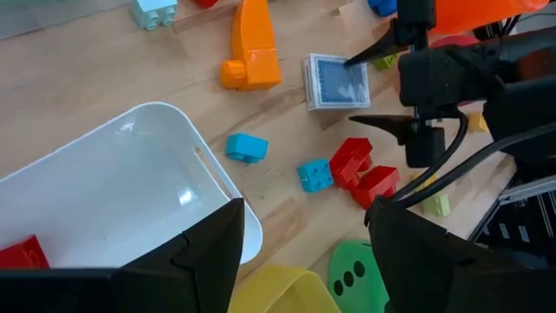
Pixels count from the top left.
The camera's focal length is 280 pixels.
what correction lines the end effector up with the orange block at 249,73? horizontal and vertical
Report lengths in millimeters. A rough figure will do.
41 millimeters left and 40 millimeters up, roughly.
Is the small red block at 22,256 leftward or rightward of the gripper?
From what I can see, left.
Is the fingertip distance to the yellow tub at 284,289 shorter than 200 millimeters? Answer yes or no.
yes
